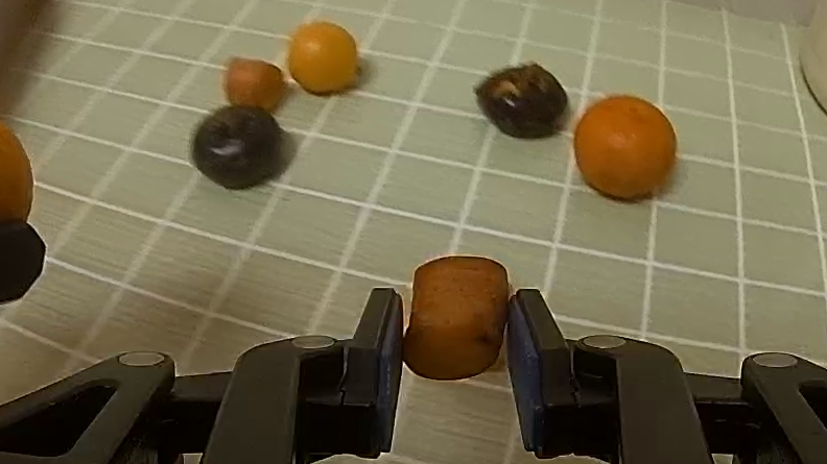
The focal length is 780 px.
> Not the pixel distance, the real one: how far is the smooth orange fruit seen at column 621, row 141 from the tangerine seen at column 320, row 47, in inches? Just the number.
5.6
> Check whether the width of the smooth orange fruit seen at column 621, row 141 is under 2.8 in.
Yes.
> How far should the jaws open to grab the tangerine seen at column 320, row 47, in inches? Just the number.
1.3
> how far away is the tangerine seen at column 320, row 47 from the camera in this shot
[inches] Just the number.
13.9
